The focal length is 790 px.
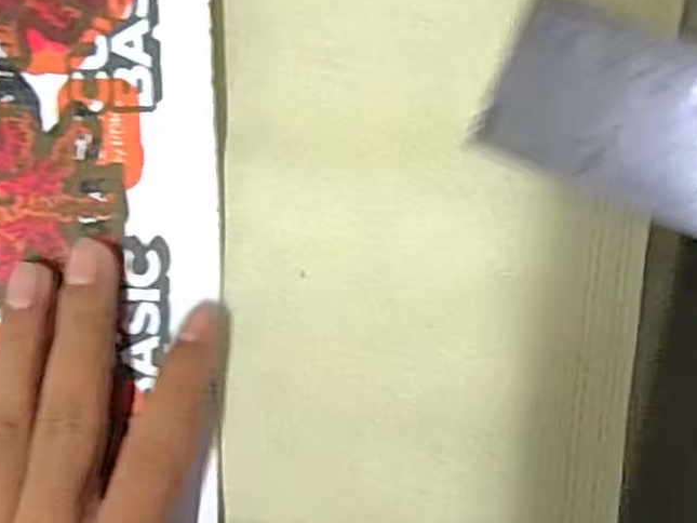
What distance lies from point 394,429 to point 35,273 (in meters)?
0.124

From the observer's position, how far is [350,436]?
24.8 cm

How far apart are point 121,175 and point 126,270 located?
0.030 meters

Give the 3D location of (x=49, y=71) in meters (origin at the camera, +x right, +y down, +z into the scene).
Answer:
(-0.095, -0.059, 0.252)

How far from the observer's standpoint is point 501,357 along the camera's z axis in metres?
0.244

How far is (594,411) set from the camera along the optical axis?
0.241 meters

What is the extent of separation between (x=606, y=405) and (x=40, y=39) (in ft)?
0.689

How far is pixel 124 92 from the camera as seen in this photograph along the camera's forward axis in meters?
0.247

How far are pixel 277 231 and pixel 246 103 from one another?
41 mm

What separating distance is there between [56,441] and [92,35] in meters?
0.125

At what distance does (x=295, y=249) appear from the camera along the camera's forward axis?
25.0 cm

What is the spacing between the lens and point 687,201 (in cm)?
16.5

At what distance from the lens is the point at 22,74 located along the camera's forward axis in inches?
9.97

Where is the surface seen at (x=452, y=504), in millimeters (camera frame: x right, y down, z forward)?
(33, 77, 245)

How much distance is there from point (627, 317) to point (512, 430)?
49mm

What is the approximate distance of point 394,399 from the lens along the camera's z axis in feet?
0.808

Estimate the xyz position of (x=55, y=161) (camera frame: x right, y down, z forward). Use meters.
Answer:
(-0.094, -0.032, 0.254)

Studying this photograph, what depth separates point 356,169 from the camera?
248mm
